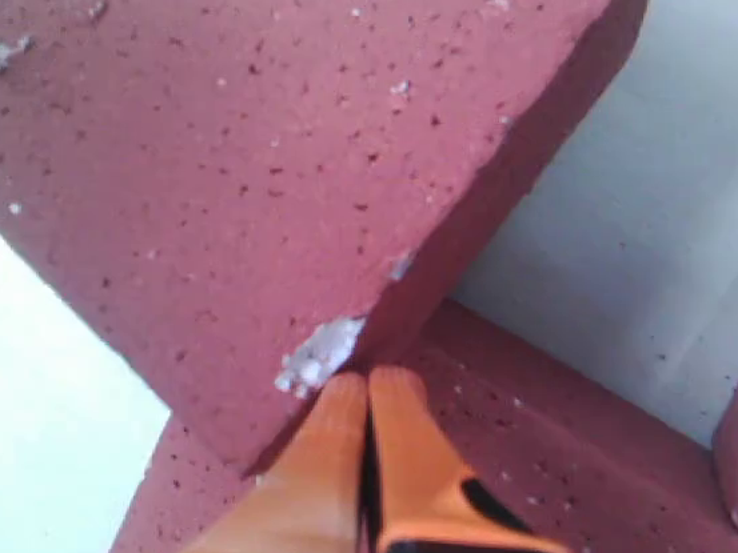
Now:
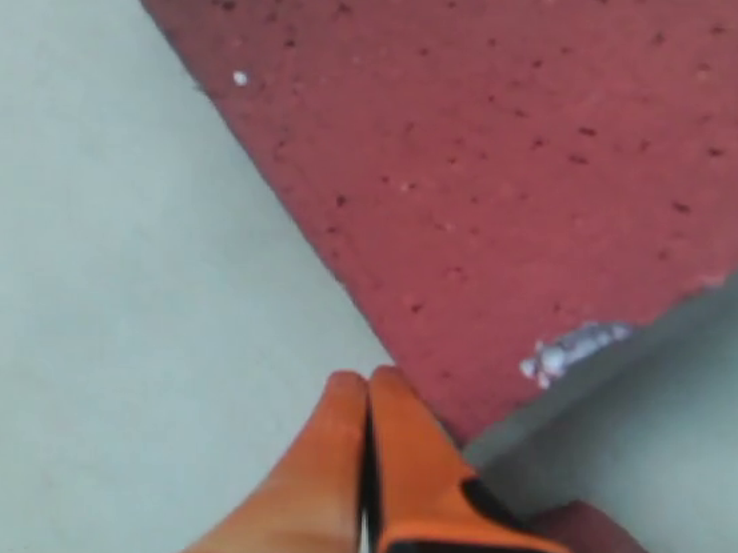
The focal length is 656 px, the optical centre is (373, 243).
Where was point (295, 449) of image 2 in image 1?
on the gripper
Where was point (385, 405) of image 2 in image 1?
on the gripper
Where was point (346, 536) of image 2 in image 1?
on the gripper
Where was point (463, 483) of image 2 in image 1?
on the gripper
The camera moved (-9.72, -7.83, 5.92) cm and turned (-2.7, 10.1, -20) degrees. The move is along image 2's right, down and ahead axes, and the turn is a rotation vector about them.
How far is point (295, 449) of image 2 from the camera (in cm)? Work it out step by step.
Match in image 1: it moves with the camera, so can't triangulate
Depth by eye: about 8.8 cm
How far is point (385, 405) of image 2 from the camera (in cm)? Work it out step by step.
Match in image 1: it moves with the camera, so can't triangulate
Depth by eye: about 9.9 cm
